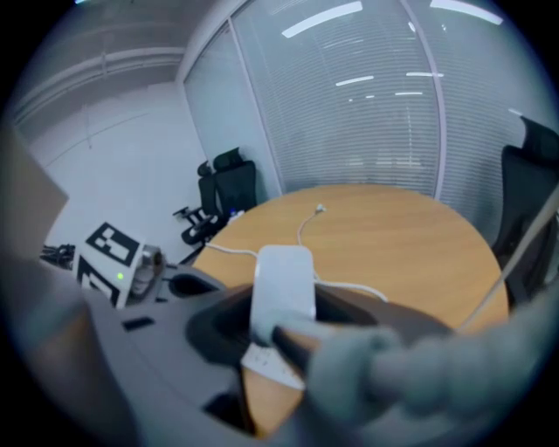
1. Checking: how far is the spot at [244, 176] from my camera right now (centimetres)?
111.1
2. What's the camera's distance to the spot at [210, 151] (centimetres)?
140.1
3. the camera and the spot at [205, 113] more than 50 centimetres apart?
yes
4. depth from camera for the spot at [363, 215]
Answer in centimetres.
42.0
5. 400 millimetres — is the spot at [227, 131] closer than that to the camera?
no
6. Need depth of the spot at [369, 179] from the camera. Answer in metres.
0.668
